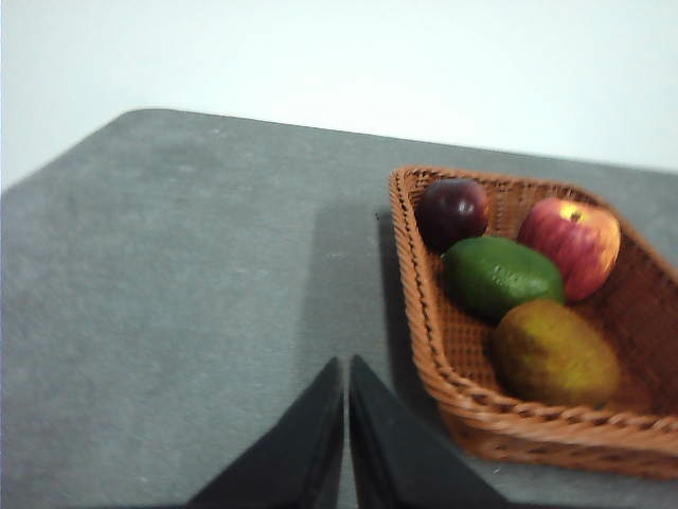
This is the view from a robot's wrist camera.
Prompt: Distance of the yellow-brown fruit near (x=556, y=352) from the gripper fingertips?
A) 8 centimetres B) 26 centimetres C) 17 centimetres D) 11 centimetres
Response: C)

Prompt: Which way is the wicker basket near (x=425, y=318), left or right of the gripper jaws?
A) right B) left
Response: A)

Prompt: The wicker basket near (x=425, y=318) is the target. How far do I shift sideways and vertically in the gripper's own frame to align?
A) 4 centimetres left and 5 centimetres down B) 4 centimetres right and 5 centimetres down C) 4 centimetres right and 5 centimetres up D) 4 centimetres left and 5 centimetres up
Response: B)

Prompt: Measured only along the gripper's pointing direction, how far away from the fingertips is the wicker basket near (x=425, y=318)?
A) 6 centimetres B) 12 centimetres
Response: B)

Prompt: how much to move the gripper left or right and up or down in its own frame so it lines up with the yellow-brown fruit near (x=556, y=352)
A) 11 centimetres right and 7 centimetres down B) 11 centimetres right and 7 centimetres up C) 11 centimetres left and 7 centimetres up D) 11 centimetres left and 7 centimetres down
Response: A)

